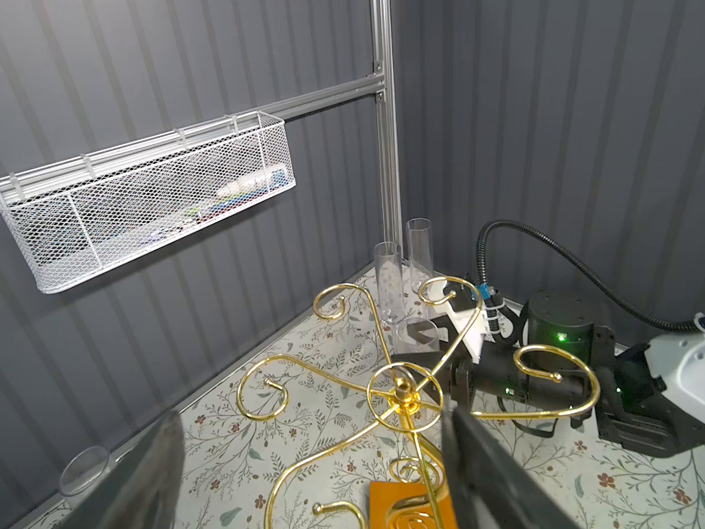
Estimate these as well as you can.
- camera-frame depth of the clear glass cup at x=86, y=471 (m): 0.351
